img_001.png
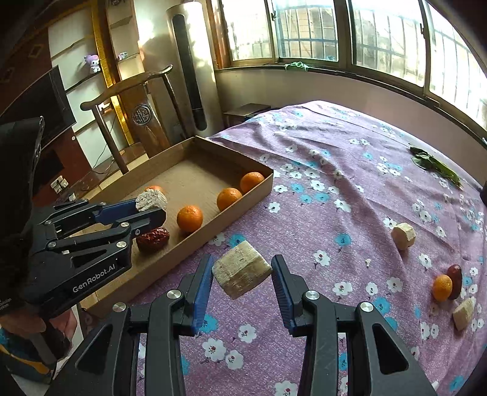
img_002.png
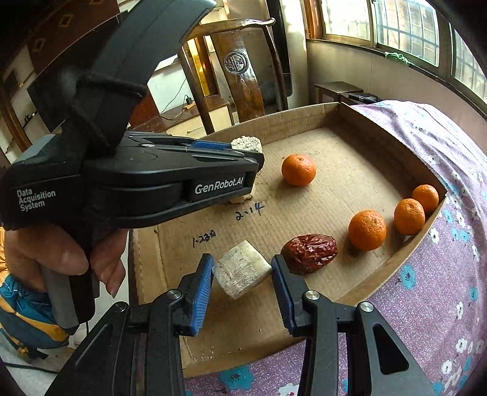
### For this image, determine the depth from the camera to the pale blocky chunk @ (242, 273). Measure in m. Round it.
0.10 metres

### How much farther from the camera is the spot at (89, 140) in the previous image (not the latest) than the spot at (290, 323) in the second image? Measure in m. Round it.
1.29 metres

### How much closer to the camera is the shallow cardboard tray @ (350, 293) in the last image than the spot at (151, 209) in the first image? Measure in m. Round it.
0.05 metres

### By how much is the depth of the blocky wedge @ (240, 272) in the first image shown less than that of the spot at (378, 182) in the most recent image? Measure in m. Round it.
0.07 metres

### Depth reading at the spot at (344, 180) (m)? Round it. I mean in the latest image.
0.18 metres

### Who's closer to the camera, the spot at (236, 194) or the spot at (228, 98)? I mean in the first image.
the spot at (236, 194)

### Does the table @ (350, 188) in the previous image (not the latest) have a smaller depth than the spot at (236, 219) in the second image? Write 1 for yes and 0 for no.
0

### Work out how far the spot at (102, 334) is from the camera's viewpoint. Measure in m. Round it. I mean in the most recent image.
0.05 metres

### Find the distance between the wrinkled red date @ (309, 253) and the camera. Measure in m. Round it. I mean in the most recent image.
0.12 metres

